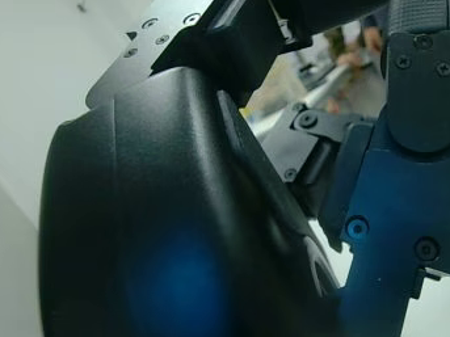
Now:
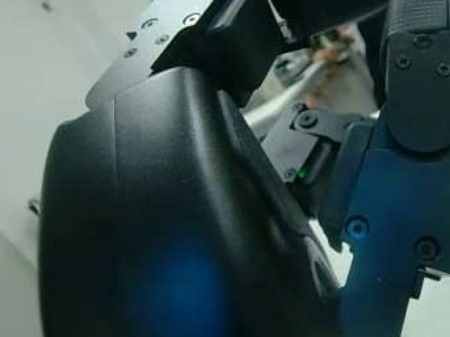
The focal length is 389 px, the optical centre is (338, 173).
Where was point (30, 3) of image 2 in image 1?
[64, 4]
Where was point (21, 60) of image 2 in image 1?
[55, 58]
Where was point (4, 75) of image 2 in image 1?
[38, 71]
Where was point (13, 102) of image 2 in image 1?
[46, 98]
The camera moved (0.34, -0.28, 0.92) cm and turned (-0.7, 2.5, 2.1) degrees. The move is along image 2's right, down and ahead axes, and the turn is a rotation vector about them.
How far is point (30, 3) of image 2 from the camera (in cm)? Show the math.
Match in image 1: (64, 4)
Lens distortion: small
With the camera's turn undone = (64, 4) rotated by (0.7, -2.5, -2.1) degrees = (30, 3)
Shift in x = 30 - 30 = 0 px, too small to triangulate
Depth ≈ 187.3 cm
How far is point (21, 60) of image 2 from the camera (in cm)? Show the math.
Match in image 1: (55, 58)
Lens distortion: small
With the camera's turn undone = (55, 58) rotated by (0.7, -2.5, -2.1) degrees = (23, 60)
Shift in x = 23 - 21 = 2 px, too small to triangulate
Depth ≈ 174.3 cm
